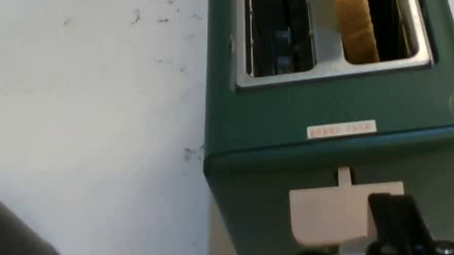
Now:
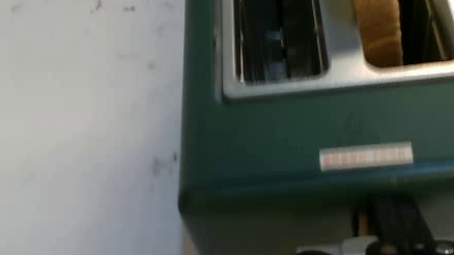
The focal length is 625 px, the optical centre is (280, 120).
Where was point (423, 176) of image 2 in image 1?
[385, 143]
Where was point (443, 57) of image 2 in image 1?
[409, 54]
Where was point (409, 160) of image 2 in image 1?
[374, 130]
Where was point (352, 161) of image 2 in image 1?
[332, 132]
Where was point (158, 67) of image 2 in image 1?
[187, 70]
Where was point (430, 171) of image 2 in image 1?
[390, 138]
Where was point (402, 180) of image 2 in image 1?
[369, 145]
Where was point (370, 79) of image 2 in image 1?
[348, 70]
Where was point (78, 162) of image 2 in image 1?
[122, 151]
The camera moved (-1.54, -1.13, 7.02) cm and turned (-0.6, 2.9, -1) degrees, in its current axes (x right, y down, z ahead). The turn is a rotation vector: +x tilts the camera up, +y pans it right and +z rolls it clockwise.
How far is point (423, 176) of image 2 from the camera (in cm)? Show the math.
Same point in image 1: (385, 143)
Lens distortion: small
With the camera's turn undone = (385, 143) rotated by (0.6, -2.9, 1) degrees = (352, 138)
Shift in x = 352 − 423 = -71 px
Pixels from centre = 352 − 280 = 72 px
Depth = (focal length × move right − pixels from centre × move ahead) / shift = (625 × (-1.54) − 72 × 7.02) / (-71) = (-962.5 − 505.44) / (-71) = -1467.94 / (-71) = 20.7 cm
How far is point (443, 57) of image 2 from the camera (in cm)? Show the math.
Same point in image 1: (409, 54)
Lens distortion: small
With the camera's turn undone = (409, 54) rotated by (0.6, -2.9, 1) degrees = (378, 50)
Shift in x = 378 − 443 = -65 px
Pixels from centre = 378 − 280 = 98 px
Depth = (focal length × move right − pixels from centre × move ahead) / shift = (625 × (-1.54) − 98 × 7.02) / (-65) = (-962.5 − 687.96) / (-65) = -1650.46 / (-65) = 25.4 cm
